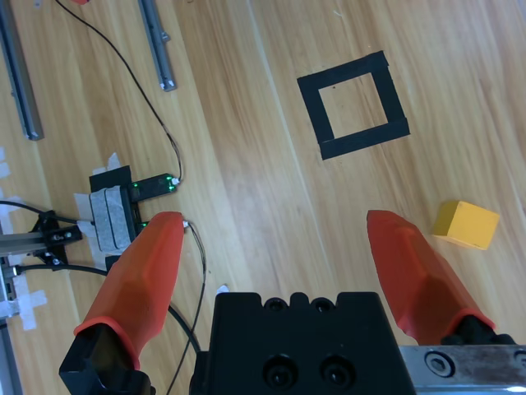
### If we cropped this photo down to only its left half, would the black tape square still be in it?
no

### To put the black tape square at the image centre by turning the camera, should the camera turn left or right?
right

